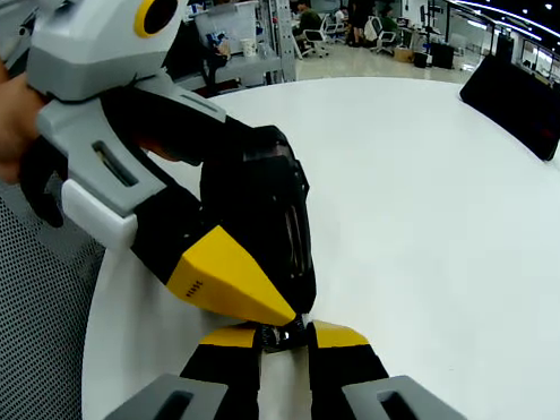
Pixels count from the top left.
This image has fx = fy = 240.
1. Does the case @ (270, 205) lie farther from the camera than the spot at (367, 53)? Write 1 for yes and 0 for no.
0
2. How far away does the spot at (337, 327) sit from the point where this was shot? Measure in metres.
approximately 0.094 m
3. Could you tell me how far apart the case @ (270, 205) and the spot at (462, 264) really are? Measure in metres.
approximately 0.144 m
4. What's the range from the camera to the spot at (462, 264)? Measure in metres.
approximately 0.132 m
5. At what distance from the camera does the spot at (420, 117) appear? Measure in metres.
approximately 0.284 m
